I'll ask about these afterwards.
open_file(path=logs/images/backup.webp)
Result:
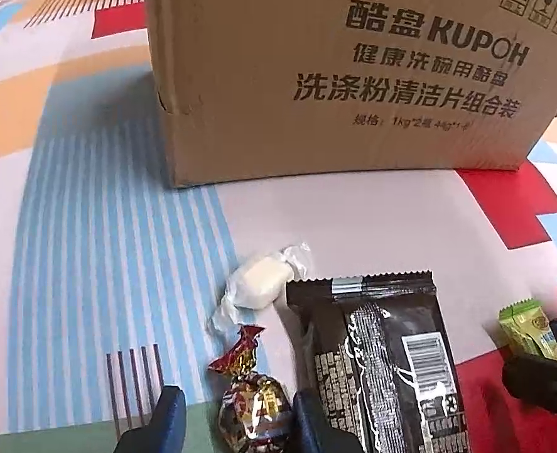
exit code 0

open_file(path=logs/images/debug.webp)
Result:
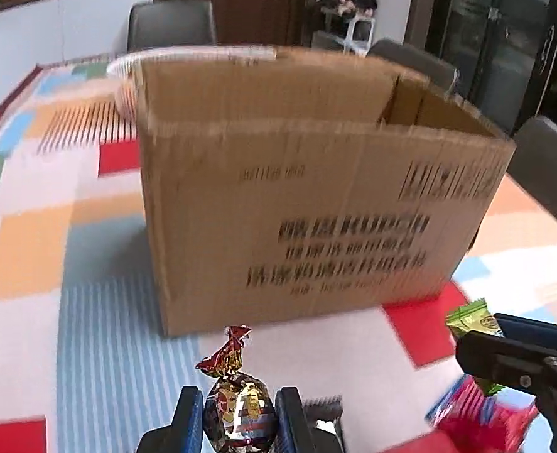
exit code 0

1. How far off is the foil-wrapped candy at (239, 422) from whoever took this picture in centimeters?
10.1
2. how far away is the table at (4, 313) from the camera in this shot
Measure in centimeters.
24.6
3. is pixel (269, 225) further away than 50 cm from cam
No.
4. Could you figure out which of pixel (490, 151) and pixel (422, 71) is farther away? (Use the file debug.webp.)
pixel (422, 71)
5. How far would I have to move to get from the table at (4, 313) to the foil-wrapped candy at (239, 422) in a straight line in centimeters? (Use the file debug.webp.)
25.3
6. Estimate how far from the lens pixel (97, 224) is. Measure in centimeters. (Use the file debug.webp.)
34.6
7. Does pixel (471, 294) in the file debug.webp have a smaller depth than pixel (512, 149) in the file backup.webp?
No.
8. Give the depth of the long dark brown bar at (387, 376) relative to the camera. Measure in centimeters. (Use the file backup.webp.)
11.8
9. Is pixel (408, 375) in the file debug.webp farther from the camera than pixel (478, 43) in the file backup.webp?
Yes.
